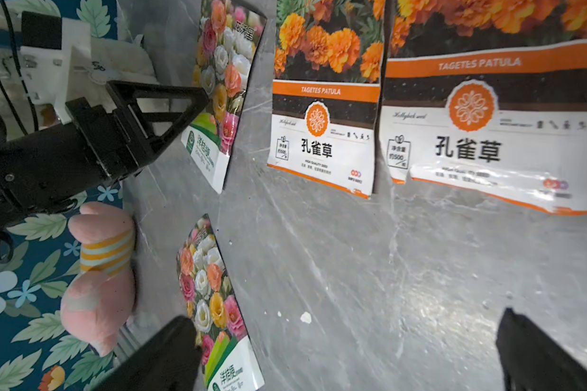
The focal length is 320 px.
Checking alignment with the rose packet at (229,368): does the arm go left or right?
left
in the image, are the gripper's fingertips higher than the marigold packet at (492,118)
no
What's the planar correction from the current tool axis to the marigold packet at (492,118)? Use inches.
right by 2.9 inches, up by 1.2 inches
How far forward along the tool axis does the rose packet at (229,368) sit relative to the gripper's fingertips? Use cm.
~14.6 centimetres
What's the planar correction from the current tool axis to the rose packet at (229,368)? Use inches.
left by 4.7 inches, down by 10.1 inches
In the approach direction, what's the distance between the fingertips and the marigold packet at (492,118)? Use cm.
~9.0 centimetres
